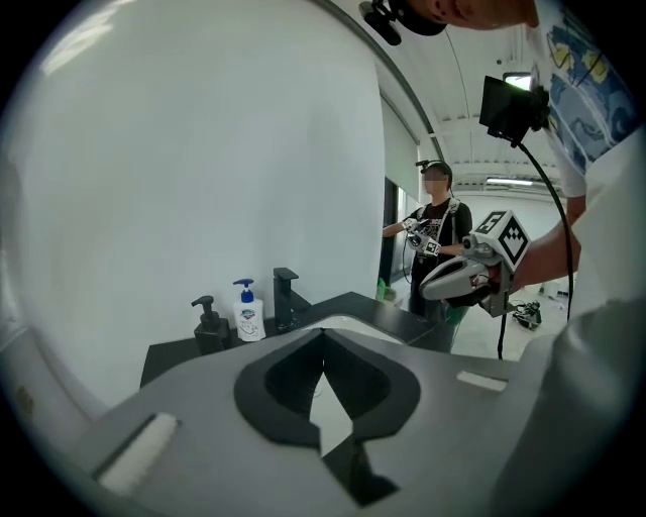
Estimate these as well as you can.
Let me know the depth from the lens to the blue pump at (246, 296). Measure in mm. I'd estimate 344 millimetres.
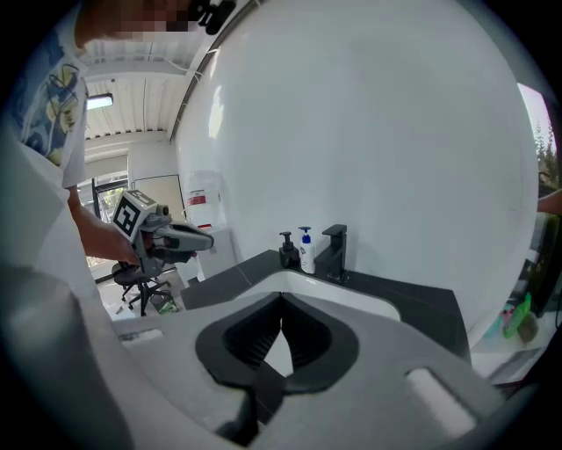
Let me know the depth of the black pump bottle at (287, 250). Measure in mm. I'd estimate 534 millimetres.
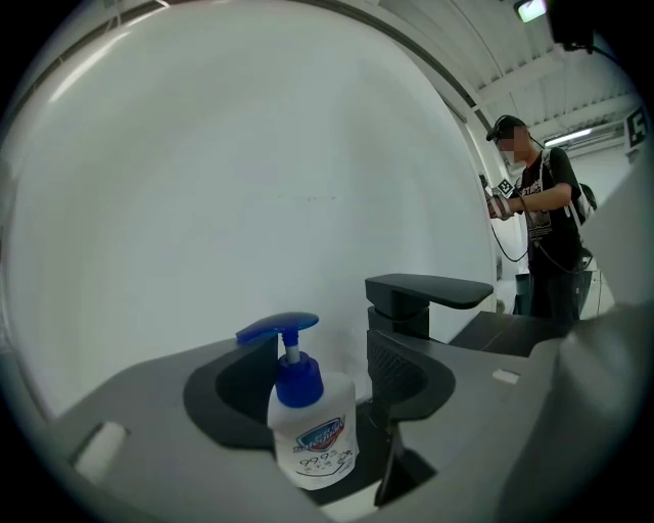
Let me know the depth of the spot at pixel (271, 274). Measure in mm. I'd estimate 143 millimetres.
